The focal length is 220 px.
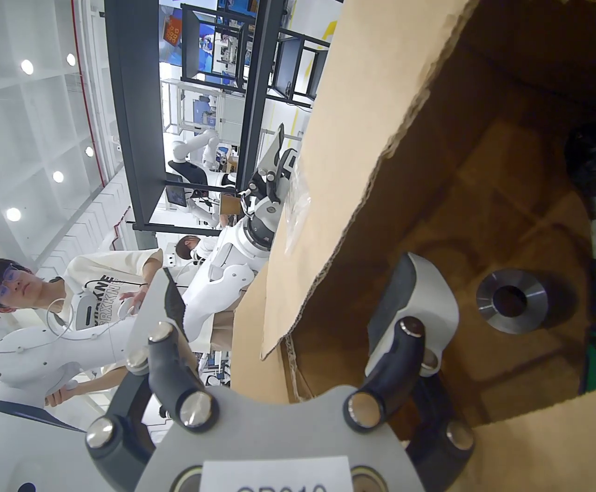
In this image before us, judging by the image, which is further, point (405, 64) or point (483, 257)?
point (483, 257)

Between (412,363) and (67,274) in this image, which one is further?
(67,274)

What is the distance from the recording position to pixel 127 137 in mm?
562

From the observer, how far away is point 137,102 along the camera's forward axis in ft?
1.902

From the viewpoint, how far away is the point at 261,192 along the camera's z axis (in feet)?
0.900

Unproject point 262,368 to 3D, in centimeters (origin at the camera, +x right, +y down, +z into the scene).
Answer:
(-2.6, 10.5, 20.3)

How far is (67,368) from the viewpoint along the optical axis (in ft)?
1.387

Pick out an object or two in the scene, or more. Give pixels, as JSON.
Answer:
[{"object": "metal ring", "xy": [511, 303]}]

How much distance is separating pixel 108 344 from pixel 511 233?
0.655 m

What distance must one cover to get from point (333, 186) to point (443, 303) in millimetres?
63

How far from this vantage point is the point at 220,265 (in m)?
0.373

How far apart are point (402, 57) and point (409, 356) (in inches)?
3.58

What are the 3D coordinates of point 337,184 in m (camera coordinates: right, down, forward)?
(0.020, -0.028, 0.098)

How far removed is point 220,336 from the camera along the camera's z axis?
92.3 centimetres

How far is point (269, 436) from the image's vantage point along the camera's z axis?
5.3cm

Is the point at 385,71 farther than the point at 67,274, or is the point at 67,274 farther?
the point at 67,274

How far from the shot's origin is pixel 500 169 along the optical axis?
0.162 m

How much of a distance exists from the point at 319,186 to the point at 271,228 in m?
0.186
